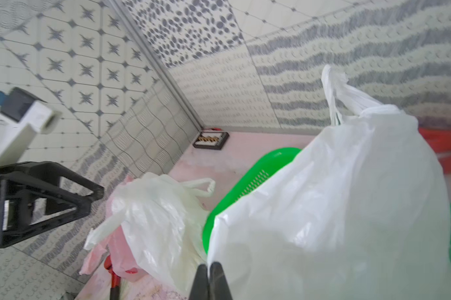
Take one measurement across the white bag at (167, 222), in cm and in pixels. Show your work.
True span ≈ 18.4 cm
Edge pixels: (112, 197), (201, 238)
Span in pixels = √((201 − 112)² + (238 − 197)²) = 98 px
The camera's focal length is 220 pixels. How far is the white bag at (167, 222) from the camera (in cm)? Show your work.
Depth = focal length × true span ÷ span in pixels = 220 × 18.4 ÷ 98 = 41.3 cm
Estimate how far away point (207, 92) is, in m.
0.79
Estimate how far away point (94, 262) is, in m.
0.44
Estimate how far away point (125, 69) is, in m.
0.77
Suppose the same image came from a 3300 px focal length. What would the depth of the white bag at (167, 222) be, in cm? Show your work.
Depth = focal length × true span ÷ span in pixels = 3300 × 18.4 ÷ 98 = 619.6 cm
